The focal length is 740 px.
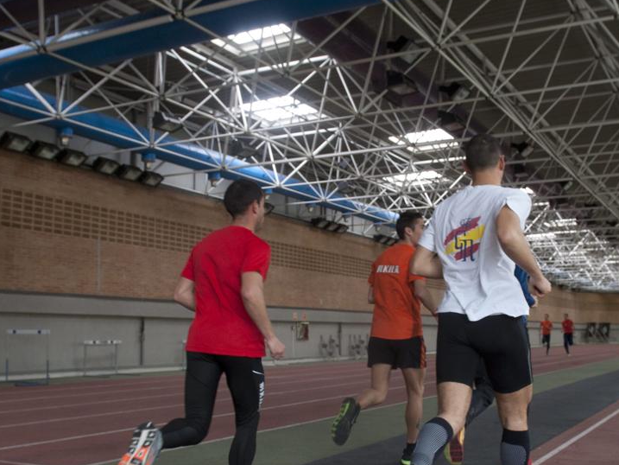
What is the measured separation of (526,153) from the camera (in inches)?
876

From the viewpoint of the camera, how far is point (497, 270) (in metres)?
3.44

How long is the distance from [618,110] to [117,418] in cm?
1785

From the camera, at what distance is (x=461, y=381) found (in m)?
3.33

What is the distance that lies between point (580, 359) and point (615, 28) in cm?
1589

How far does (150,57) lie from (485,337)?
18.2 m

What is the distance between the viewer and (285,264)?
97.6 feet

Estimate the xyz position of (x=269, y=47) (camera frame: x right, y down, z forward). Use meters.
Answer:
(-0.96, -4.53, 18.20)

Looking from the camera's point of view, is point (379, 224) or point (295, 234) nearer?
point (295, 234)

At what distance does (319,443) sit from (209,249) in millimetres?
3713

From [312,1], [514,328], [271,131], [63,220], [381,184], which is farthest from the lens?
[381,184]

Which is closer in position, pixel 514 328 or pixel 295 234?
pixel 514 328

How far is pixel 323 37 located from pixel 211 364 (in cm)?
1181

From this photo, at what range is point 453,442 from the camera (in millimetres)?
5049

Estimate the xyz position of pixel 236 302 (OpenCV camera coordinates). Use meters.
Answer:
(-0.39, 0.38, 4.05)

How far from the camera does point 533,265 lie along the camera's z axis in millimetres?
3205

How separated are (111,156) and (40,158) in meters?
3.22

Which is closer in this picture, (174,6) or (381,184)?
(174,6)

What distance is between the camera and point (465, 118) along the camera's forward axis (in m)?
21.2

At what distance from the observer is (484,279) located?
3.43 m

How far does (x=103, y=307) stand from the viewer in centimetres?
2153

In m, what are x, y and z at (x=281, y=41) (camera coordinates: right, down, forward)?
(-0.65, -4.57, 17.85)

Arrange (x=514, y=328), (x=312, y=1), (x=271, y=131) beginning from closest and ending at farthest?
(x=514, y=328)
(x=312, y=1)
(x=271, y=131)
